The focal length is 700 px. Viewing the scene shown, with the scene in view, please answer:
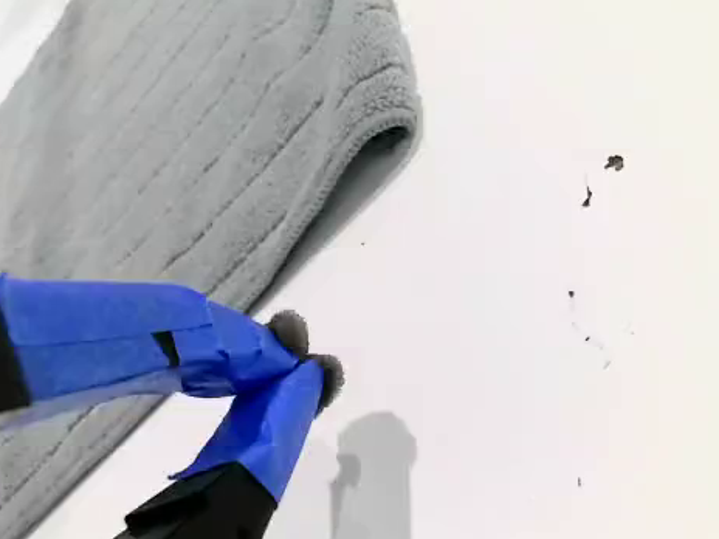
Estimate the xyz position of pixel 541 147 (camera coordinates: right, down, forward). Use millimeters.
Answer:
(41, -27, 158)

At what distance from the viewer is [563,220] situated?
0.15 metres

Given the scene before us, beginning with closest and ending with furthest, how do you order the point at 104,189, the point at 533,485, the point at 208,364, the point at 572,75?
the point at 208,364, the point at 533,485, the point at 572,75, the point at 104,189

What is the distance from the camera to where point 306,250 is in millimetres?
197

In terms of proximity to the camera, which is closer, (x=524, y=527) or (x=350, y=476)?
(x=524, y=527)

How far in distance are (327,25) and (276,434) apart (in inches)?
6.38

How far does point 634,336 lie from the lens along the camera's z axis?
0.418 feet

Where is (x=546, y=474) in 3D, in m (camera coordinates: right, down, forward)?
(0.035, 0.038, 0.128)

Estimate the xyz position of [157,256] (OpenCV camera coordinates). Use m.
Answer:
(-0.071, -0.005, 0.246)

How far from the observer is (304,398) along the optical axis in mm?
121

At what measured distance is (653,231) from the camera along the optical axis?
133mm

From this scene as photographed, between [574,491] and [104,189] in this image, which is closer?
[574,491]

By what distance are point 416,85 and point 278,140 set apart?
5.2 cm

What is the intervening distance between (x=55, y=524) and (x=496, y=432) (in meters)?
0.17

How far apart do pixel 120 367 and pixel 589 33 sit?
0.13 meters

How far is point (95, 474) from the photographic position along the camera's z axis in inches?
8.85

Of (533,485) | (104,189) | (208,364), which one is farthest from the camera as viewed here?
(104,189)

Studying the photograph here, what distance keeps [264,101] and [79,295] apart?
0.17 m

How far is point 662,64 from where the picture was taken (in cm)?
14.5

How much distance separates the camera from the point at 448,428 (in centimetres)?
14.5

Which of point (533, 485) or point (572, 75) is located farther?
point (572, 75)

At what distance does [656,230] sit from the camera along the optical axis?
0.435 ft

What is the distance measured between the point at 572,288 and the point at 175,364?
8.1 cm
